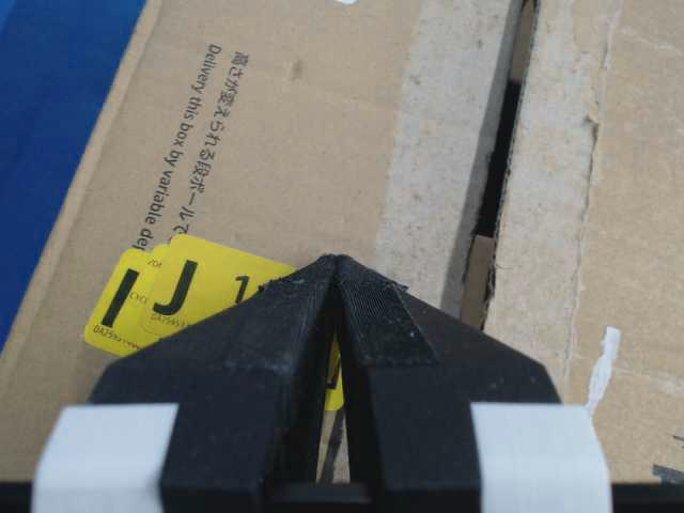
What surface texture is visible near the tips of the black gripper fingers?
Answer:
Fine parallel ridges
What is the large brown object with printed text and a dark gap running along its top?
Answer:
A cardboard box
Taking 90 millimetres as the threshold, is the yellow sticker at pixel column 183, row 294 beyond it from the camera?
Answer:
yes
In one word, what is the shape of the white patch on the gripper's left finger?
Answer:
Rectangular
